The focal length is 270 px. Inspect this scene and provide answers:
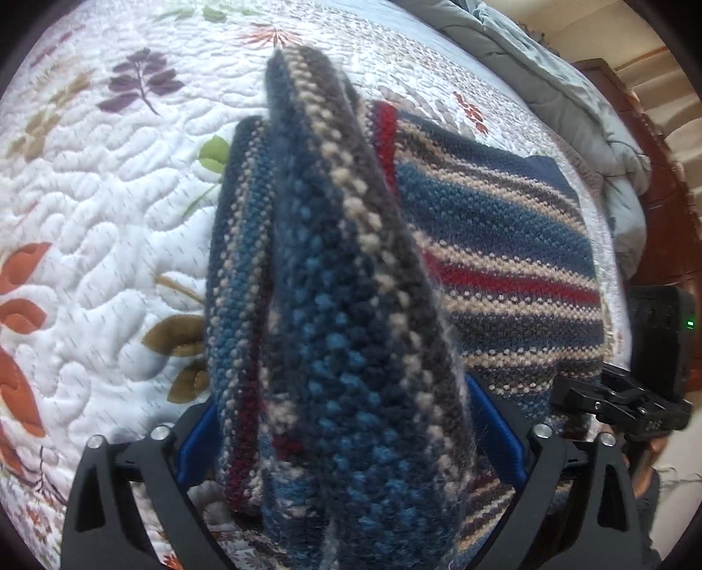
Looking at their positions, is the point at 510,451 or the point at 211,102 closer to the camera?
the point at 510,451

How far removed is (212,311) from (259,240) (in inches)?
1.21

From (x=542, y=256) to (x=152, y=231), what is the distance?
0.192 m

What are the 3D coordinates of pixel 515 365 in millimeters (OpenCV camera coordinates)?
(77, 31, 107)

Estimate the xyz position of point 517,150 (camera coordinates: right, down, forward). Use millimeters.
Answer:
(271, -240, 324)

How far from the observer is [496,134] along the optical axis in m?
0.299

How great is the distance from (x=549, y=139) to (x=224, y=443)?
0.798 metres

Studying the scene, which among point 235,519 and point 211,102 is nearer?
point 235,519

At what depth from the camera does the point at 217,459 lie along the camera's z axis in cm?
7.7

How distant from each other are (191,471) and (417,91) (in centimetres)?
35.0

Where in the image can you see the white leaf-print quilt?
(110, 211)

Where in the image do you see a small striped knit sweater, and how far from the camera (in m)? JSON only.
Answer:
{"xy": [496, 246], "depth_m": 0.114}

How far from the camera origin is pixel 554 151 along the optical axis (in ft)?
1.433

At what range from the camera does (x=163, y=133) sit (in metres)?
0.104

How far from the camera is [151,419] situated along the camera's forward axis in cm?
7.9

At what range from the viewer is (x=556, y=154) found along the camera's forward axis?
436mm

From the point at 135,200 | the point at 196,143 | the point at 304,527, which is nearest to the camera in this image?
the point at 304,527

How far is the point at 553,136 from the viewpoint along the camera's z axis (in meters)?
0.476

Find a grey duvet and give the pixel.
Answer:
[571, 79]

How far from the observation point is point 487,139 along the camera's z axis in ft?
0.882

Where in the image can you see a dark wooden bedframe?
(658,211)
